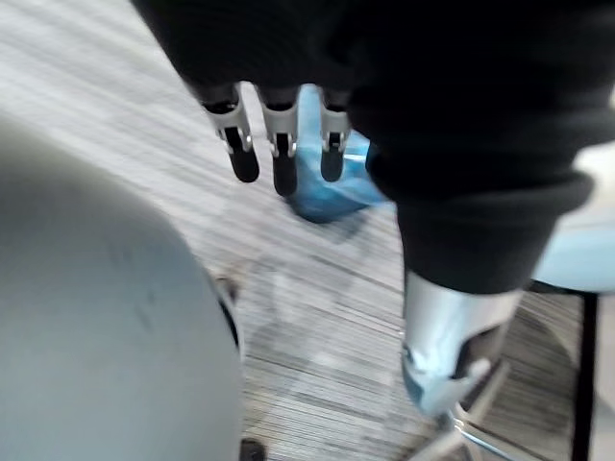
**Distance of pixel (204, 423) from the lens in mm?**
The image puts pixel (204, 423) at a depth of 149 millimeters.

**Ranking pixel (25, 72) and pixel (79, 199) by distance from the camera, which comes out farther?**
For pixel (25, 72) versus pixel (79, 199), the deeper object is pixel (25, 72).

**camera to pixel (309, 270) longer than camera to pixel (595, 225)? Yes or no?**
yes

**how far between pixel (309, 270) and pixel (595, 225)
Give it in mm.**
The vector from pixel (309, 270) to pixel (595, 225) has a length of 469 millimeters.

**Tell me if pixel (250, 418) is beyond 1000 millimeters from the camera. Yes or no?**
no

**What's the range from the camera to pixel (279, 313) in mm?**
The distance between the lens and pixel (279, 313) is 579 millimeters.

